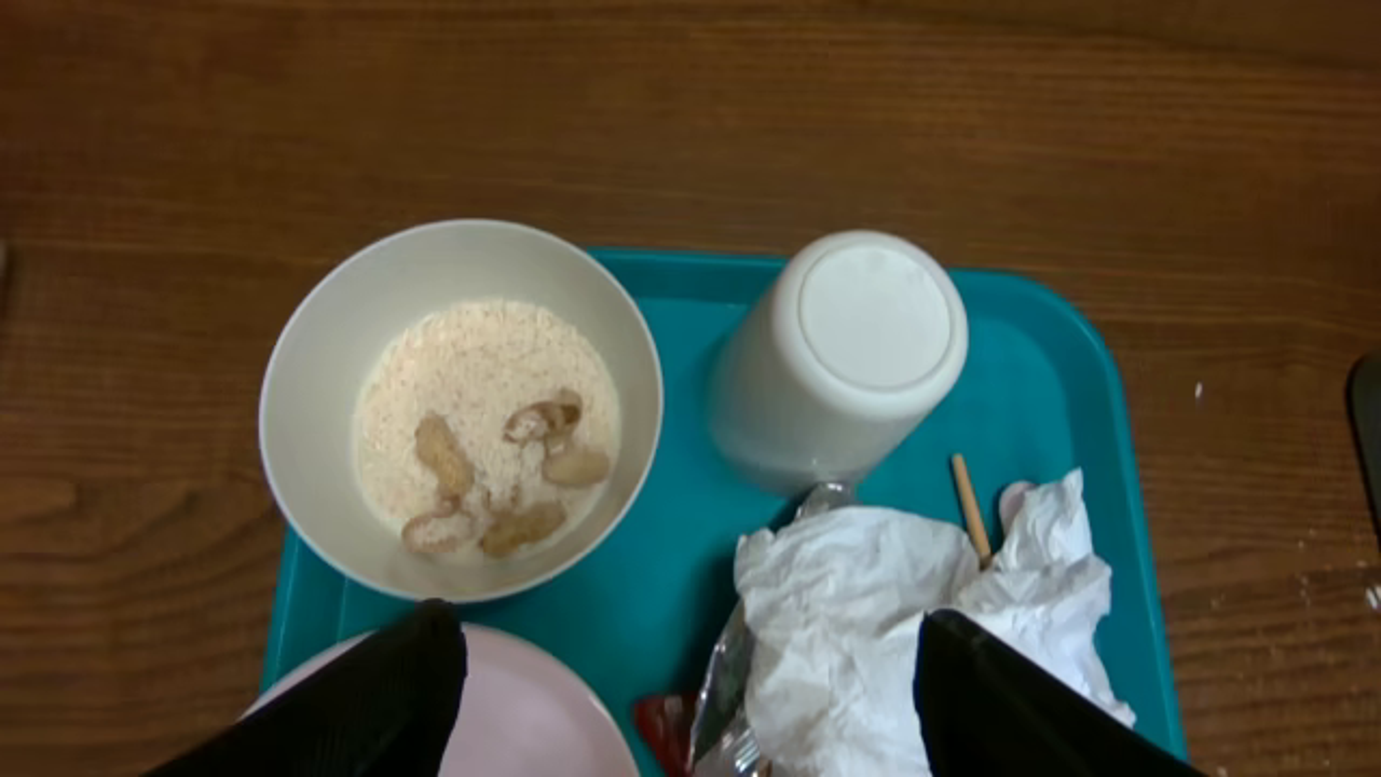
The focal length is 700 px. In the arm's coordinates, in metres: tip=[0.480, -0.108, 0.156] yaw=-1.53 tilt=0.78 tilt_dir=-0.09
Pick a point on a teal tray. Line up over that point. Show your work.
Teal tray: at (626, 616)
Where the gripper would land: (630, 626)
Offset right in the image ≈ -0.002 m
Offset up in the image ≈ 0.004 m
Image right, in the arm's axes = (cos(yaw), sin(yaw)) = (cos(-1.53), sin(-1.53)) = (0.041, -0.999)
Image up, in the arm's axes = (-sin(yaw), cos(yaw)) = (0.999, 0.041)
Move = offset right · image right + offset up · image up = -0.002 · (0.041, -0.999) + 0.004 · (0.999, 0.041) = (0.004, 0.002) m
Goal = tip + move = (0.480, -0.108) + (0.004, 0.002) = (0.484, -0.106) m
Distance to move = √(0.004² + 0.002²) = 0.004 m
Already lined up (within 0.02 m)? 0.004 < 0.02, so yes
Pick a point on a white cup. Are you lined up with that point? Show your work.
White cup: at (842, 359)
Where the gripper would land: (630, 626)
Offset right in the image ≈ 0.050 m
Offset up in the image ≈ 0.070 m
Image right, in the arm's axes = (cos(yaw), sin(yaw)) = (cos(-1.53), sin(-1.53)) = (0.041, -0.999)
Image up, in the arm's axes = (-sin(yaw), cos(yaw)) = (0.999, 0.041)
Move = offset right · image right + offset up · image up = 0.050 · (0.041, -0.999) + 0.070 · (0.999, 0.041) = (0.072, -0.047) m
Goal = tip + move = (0.480, -0.108) + (0.072, -0.047) = (0.552, -0.155) m
Distance to move = √(0.072² + (-0.047)²) = 0.086 m
Lined up (within 0.02 m)? 0.086 ≥ 0.02, so no
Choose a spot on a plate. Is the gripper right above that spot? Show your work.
Plate: at (534, 724)
Where the gripper would land: (630, 626)
Offset right in the image ≈ -0.029 m
Offset up in the image ≈ -0.028 m
Image right, in the arm's axes = (cos(yaw), sin(yaw)) = (cos(-1.53), sin(-1.53)) = (0.041, -0.999)
Image up, in the arm's axes = (-sin(yaw), cos(yaw)) = (0.999, 0.041)
Move = offset right · image right + offset up · image up = -0.029 · (0.041, -0.999) + (-0.028) · (0.999, 0.041) = (-0.029, 0.028) m
Goal = tip + move = (0.480, -0.108) + (-0.029, 0.028) = (0.451, -0.080) m
Distance to move = √((-0.029)² + 0.028²) = 0.040 m
Lined up (within 0.02 m)? 0.040 ≥ 0.02, so no
